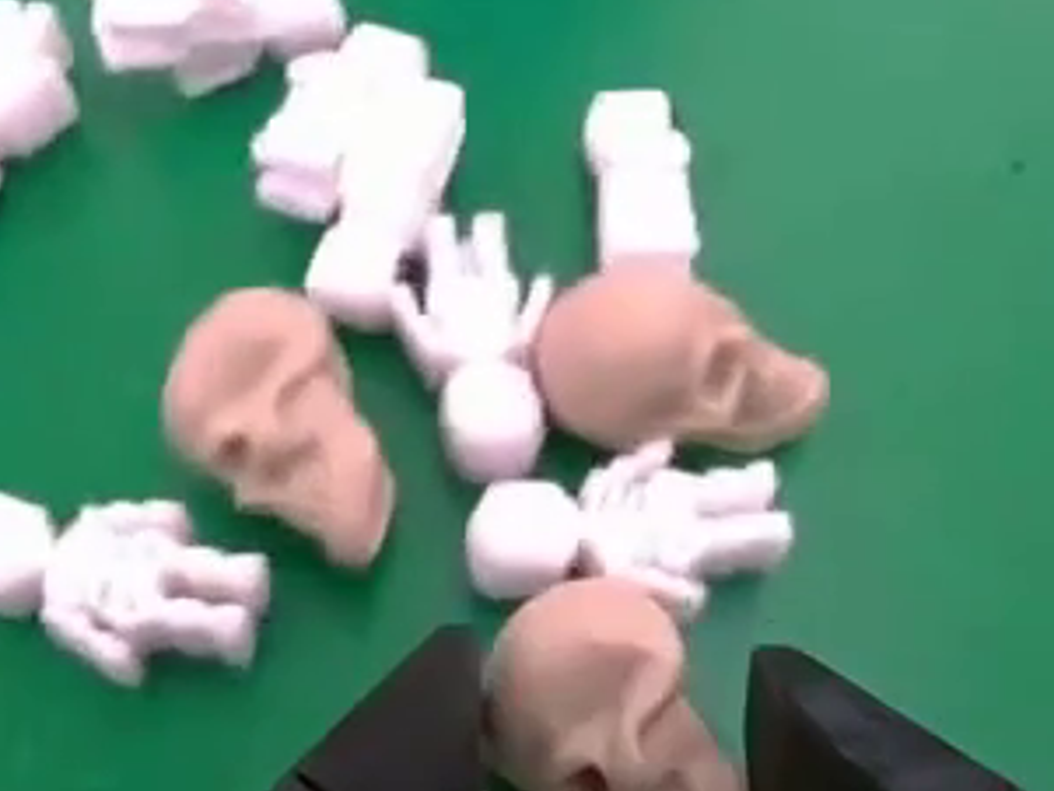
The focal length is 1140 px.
Could you tell me the width of the small cream skull figurine at x=257, y=404? Answer: 1.9 centimetres
wondering how long the small cream skull figurine at x=257, y=404 is Answer: 3.0 centimetres
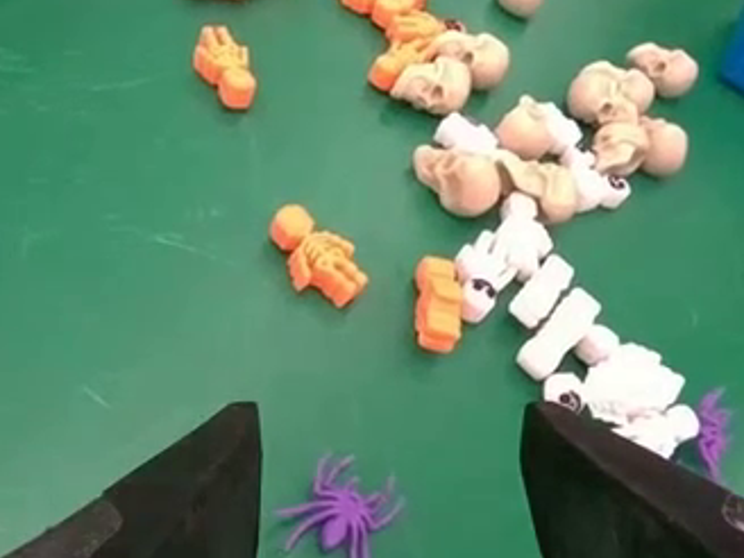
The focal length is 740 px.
Could you tell me the width of the cream skull figurine at x=432, y=87? Answer: 2.5 centimetres
